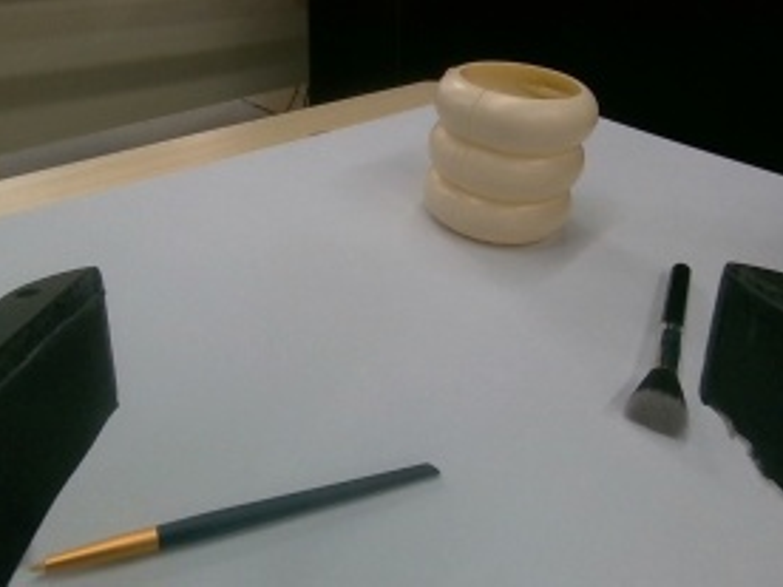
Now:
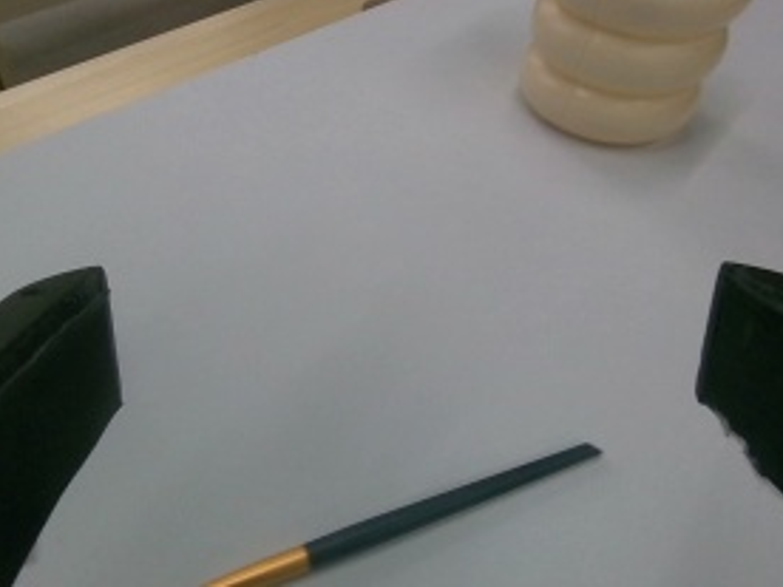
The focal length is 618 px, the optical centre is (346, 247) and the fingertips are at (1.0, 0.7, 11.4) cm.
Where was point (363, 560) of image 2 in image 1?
[208, 544]
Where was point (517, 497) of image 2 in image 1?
[358, 504]
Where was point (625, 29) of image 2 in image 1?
[497, 147]
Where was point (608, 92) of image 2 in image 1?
[491, 199]
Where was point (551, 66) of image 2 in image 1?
[446, 180]
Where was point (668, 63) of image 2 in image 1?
[535, 174]
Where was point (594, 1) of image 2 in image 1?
[466, 122]
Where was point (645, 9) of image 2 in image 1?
[509, 130]
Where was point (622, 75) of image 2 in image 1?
[497, 183]
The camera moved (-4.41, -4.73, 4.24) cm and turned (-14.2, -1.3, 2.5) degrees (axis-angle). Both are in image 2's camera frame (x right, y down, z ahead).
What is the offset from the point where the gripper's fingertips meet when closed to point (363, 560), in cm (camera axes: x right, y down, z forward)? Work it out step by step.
Match in image 1: (208, 544)
Lens distortion: small
Corrected for the turn = (208, 544) rotated by (14.2, 1.3, -2.5) degrees = (242, 376)
Shift in y = 376 − 560 = -184 px
Pixels from centre = 376 − 247 = 129 px
Depth = (focal length × move down − pixels from centre × move ahead) ÷ shift = (618 × (-4.73) − 129 × 4.24) ÷ (-184) = (-2923.14 − 546.96) ÷ (-184) = -3470.1 ÷ (-184) = 18.9 cm
Right of the camera = (x − centre x) × depth ÷ focal length = (363 − 346) × 18.9 ÷ 618 = 0.5 cm
Down from the camera = (y − centre y) × depth ÷ focal length = (560 − 247) × 18.9 ÷ 618 = 9.6 cm
Offset = (right, down, depth) − fingertips = (0.5, 9.6, 18.9) − (1.0, 0.7, 11.4) = (-0.5, 8.9, 7.5) cm
If I closed now, would that point be between the fingertips? no
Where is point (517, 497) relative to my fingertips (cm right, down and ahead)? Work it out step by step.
Match in image 1: (358, 504)
Lens distortion: small
Corrected for the turn = (358, 504) rotated by (14.2, 1.3, -2.5) degrees = (378, 337)
Shift in y = 337 − 497 = -160 px
Pixels from centre = 337 − 247 = 90 px
Depth = (focal length × move down − pixels from centre × move ahead) ÷ shift = (618 × (-4.73) − 90 × 4.24) ÷ (-160) = (-2923.14 − 381.6) ÷ (-160) = -3304.74 ÷ (-160) = 20.7 cm
Right of the camera = (x − centre x) × depth ÷ focal length = (517 − 346) × 20.7 ÷ 618 = 5.7 cm
Down from the camera = (y − centre y) × depth ÷ focal length = (497 − 247) × 20.7 ÷ 618 = 8.4 cm
Offset = (right, down, depth) − fingertips = (5.7, 8.4, 20.7) − (1.0, 0.7, 11.4) = (4.7, 7.7, 9.3) cm
If I closed now, would that point be between the fingertips? no
